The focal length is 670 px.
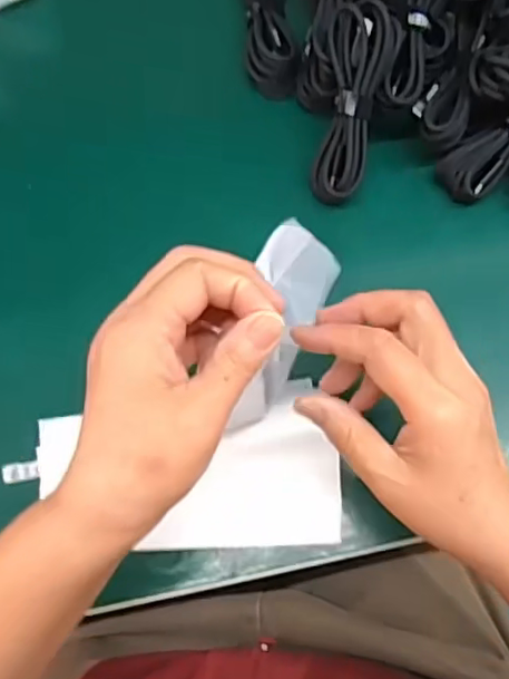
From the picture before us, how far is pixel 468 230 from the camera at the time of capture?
43.5cm

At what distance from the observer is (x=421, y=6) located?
1.382 ft

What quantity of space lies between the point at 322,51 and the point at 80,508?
0.306 metres

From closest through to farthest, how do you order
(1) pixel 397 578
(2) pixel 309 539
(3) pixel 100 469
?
(3) pixel 100 469 → (2) pixel 309 539 → (1) pixel 397 578

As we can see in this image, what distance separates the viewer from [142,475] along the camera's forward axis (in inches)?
9.99

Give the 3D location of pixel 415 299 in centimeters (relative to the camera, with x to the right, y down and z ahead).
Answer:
(7.6, -1.8, 30.9)

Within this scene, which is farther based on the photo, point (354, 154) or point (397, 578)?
point (397, 578)

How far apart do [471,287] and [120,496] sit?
0.275 metres

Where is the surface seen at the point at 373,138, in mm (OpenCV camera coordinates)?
(78, -128, 442)

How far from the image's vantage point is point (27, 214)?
0.606 metres

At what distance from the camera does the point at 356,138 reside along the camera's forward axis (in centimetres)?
41.6

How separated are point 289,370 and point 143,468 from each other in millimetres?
157

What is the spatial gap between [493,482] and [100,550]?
0.568 feet

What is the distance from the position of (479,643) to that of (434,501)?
0.225 metres

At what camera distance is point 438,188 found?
0.439 meters

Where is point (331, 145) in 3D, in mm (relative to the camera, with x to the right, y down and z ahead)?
(49, -118, 423)

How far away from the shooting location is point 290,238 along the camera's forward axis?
39.2cm

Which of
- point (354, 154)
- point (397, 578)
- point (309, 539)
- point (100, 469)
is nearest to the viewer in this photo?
point (100, 469)

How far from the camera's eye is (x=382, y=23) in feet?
1.315

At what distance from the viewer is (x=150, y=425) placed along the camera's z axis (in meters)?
0.257

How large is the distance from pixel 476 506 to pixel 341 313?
113 millimetres

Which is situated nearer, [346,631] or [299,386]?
[299,386]
